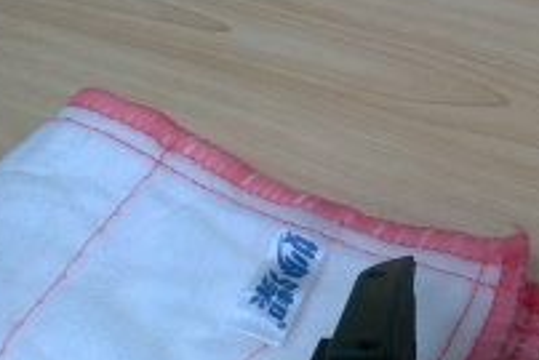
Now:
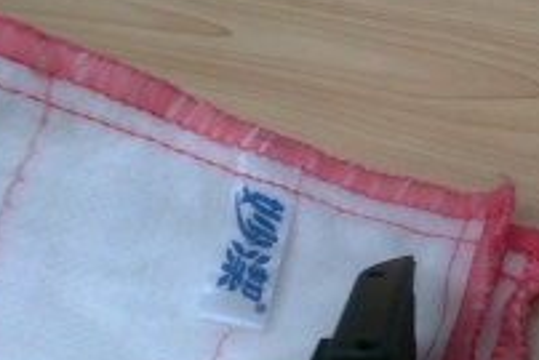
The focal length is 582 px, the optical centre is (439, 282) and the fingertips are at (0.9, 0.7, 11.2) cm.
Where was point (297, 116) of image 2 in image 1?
[284, 106]
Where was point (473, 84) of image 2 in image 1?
[442, 90]
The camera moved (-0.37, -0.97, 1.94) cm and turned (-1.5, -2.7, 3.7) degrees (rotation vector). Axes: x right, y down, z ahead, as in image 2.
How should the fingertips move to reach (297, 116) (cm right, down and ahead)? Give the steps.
In image 1: (284, 106)
Lens distortion: small
Corrected for the turn = (284, 106) rotated by (1.5, 2.7, -3.7) degrees = (300, 101)
Disparity in y = 101 - 116 = -15 px
Pixels from centre = 101 - 282 = -181 px
Depth = (focal length * move down - pixels from centre * move ahead) / disparity = (582 * (-0.97) - (-181) * 1.94) / (-15) = (-564.54 - (-351.14)) / (-15) = -213.4 / (-15) = 14.2 cm
Right of the camera = (x - centre x) * depth / focal length = (297 - 439) * 14.2 / 582 = -3.5 cm
Down from the camera = (y - centre y) * depth / focal length = (116 - 282) * 14.2 / 582 = -4.1 cm
Offset = (right, down, depth) - fingertips = (-3.5, -4.1, 14.2) - (0.9, 0.7, 11.2) = (-4.4, -4.8, 3.0) cm
Between the fingers? no
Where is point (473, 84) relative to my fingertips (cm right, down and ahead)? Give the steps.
In image 1: (442, 90)
Lens distortion: small
Corrected for the turn = (442, 90) rotated by (1.5, 2.7, -3.7) degrees = (457, 72)
Disparity in x = 457 - 473 = -16 px
Pixels from centre = 457 - 439 = 18 px
Depth = (focal length * move right - pixels from centre * move ahead) / disparity = (582 * (-0.37) - 18 * 1.94) / (-16) = (-215.34 - 34.92) / (-16) = -250.26 / (-16) = 15.6 cm
Right of the camera = (x - centre x) * depth / focal length = (473 - 439) * 15.6 / 582 = 0.9 cm
Down from the camera = (y - centre y) * depth / focal length = (84 - 282) * 15.6 / 582 = -5.3 cm
Offset = (right, down, depth) - fingertips = (0.9, -5.3, 15.6) - (0.9, 0.7, 11.2) = (0.0, -6.0, 4.4) cm
Between the fingers? no
